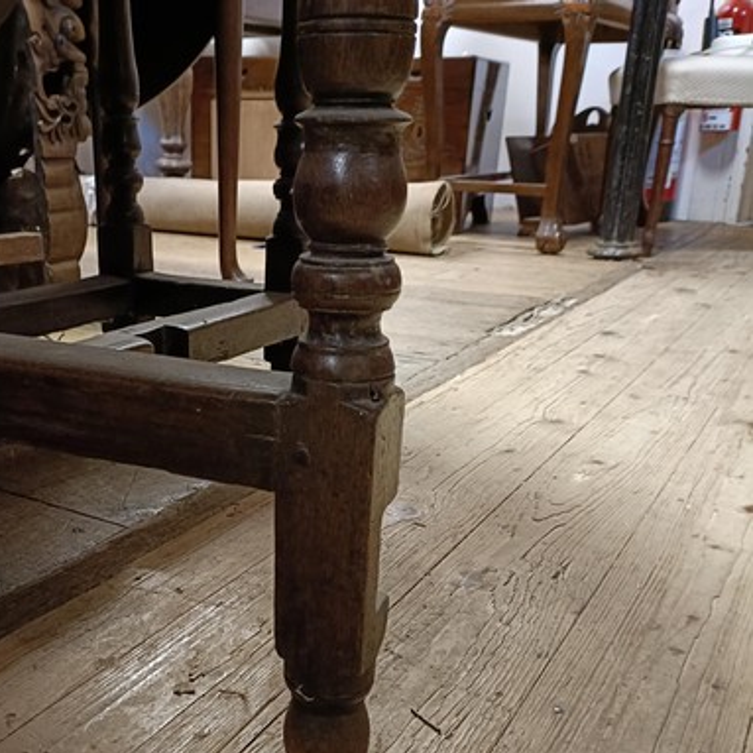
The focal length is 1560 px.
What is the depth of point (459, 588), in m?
2.189
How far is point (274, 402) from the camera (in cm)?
193.6
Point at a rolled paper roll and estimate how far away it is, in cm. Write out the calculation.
Location: (262, 209)
Edge pixels: (140, 201), (455, 221)
Span in pixels = √((455 − 140)² + (221 − 201)²) = 316 px
Real span ≈ 85.0 cm
Distance = focal length × real span ÷ span in pixels = 1560 × 85.0 ÷ 316 = 419.6 cm
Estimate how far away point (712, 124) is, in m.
4.908
